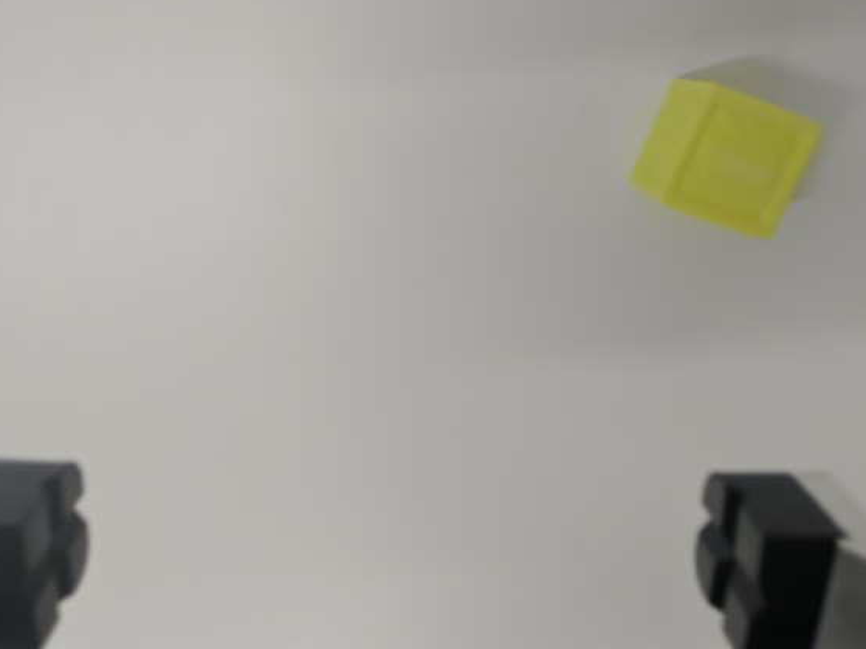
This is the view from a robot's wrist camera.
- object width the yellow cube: 6.7 cm
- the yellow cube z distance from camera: 33.9 cm
